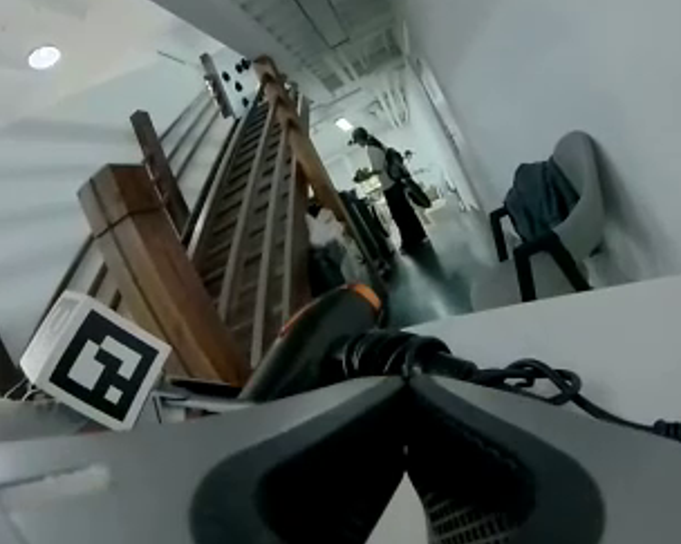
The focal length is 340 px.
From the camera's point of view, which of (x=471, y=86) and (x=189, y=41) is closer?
(x=471, y=86)

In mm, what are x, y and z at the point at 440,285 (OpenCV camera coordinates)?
(780, 119, 2618)

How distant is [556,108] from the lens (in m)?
0.84

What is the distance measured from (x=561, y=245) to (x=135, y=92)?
4.08 meters

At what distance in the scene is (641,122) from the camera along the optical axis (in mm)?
496

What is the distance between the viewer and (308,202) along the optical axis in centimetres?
269.5

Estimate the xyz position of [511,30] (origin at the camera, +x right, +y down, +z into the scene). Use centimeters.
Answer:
(53.4, -78.2, 83.0)

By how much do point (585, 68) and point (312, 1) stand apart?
6.565ft

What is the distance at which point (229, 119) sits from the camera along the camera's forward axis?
16.072 feet

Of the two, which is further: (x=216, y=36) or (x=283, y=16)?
(x=283, y=16)

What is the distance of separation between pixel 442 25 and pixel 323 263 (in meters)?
1.62

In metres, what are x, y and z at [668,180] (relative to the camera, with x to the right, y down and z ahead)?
(0.698, -0.175, 0.500)

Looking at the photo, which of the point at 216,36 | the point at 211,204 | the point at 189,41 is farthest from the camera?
the point at 189,41

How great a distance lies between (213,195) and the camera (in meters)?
1.35

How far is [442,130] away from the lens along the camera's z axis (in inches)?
132.41

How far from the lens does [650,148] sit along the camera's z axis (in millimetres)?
512

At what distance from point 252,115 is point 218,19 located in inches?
30.53

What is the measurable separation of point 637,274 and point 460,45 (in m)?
1.39

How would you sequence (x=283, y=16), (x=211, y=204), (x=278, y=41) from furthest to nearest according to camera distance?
(x=278, y=41) > (x=283, y=16) > (x=211, y=204)

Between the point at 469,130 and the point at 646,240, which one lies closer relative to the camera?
the point at 646,240

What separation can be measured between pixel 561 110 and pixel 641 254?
51.2cm

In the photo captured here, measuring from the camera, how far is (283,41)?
2837mm

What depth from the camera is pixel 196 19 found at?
5.796ft
